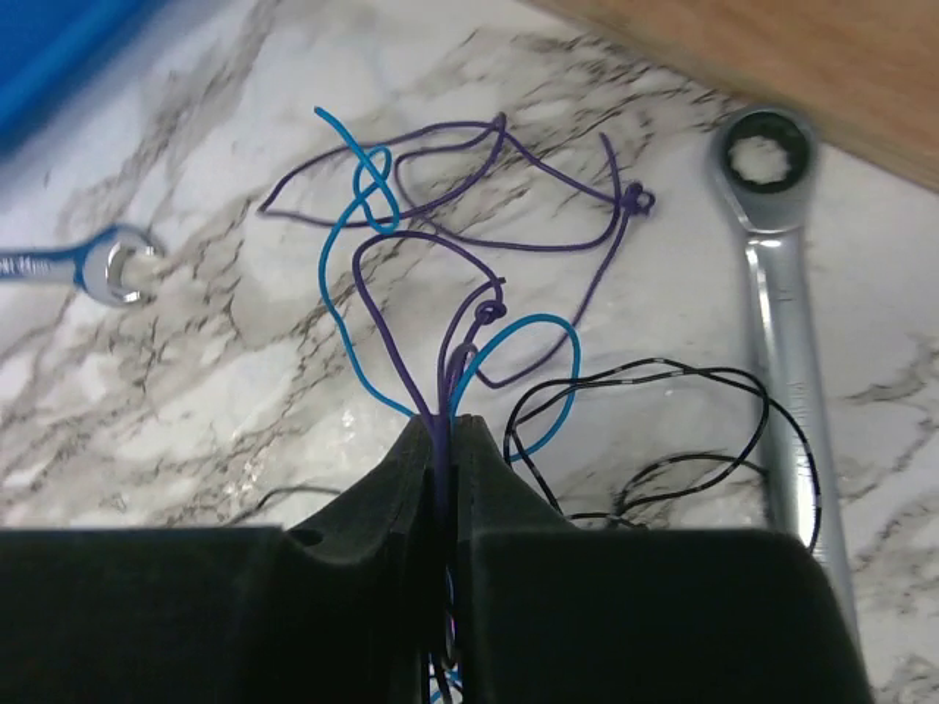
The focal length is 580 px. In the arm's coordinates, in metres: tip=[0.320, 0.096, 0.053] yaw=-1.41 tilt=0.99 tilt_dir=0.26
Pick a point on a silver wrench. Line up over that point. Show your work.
Silver wrench: at (768, 204)
Where the gripper would land: (473, 429)
Offset right in the image ~ 0.093 m
Offset up in the image ~ 0.066 m
Image right, in the arm's axes = (cos(yaw), sin(yaw)) = (cos(-1.41), sin(-1.41)) = (0.160, -0.987)
Image up, in the arm's axes = (-sin(yaw), cos(yaw)) = (0.987, 0.160)
Move = offset right * image right + offset up * image up = 0.093 * (0.160, -0.987) + 0.066 * (0.987, 0.160) = (0.080, -0.081) m
Target = tip + move = (0.320, 0.096) + (0.080, -0.081) = (0.400, 0.015) m
Distance to move = sqrt(0.080**2 + (-0.081)**2) = 0.114 m
Lined up before the move (within 0.02 m)? 0.114 >= 0.02, so no
